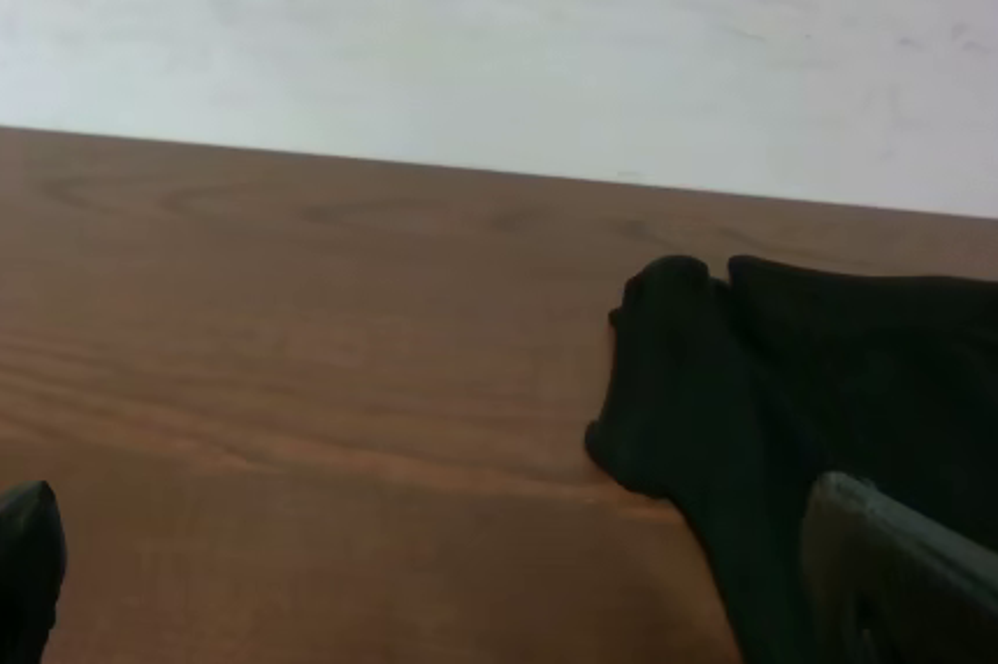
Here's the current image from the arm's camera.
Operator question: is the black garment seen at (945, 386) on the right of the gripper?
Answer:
Yes
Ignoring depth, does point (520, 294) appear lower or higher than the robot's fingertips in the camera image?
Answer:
Point (520, 294) is higher in the camera image.
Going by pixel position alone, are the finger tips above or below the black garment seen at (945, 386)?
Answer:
In the image, the finger tips are below the black garment seen at (945, 386).
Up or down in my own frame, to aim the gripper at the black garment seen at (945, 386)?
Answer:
Move down.
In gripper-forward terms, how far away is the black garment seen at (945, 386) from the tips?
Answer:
Around 25.1 centimeters to go.
